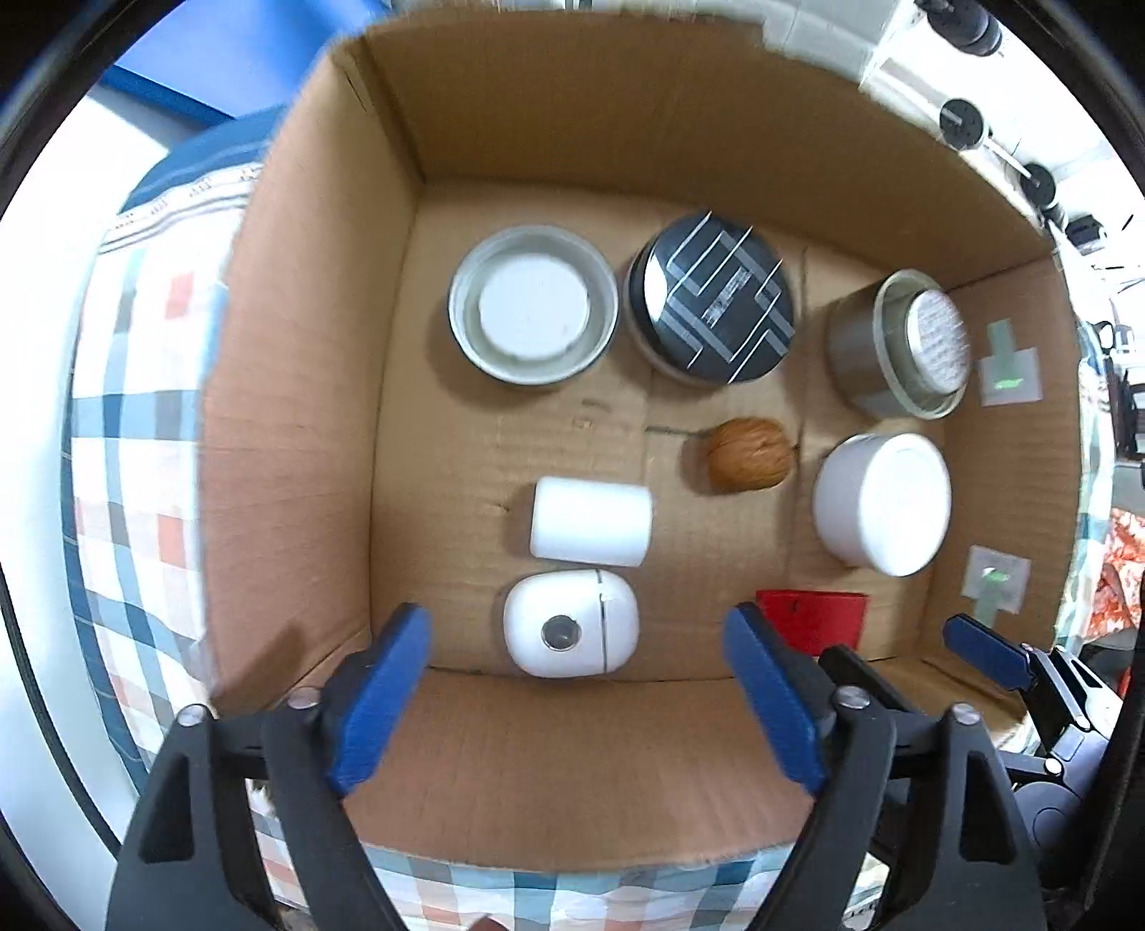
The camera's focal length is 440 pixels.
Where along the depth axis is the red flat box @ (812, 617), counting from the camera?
18.7 cm
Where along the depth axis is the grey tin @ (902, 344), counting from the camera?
13.8 cm
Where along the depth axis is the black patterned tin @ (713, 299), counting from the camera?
15.8 cm
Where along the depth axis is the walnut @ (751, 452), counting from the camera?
17.0 cm
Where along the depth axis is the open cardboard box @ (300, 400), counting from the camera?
11.5 cm
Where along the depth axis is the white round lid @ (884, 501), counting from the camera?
15.8 cm
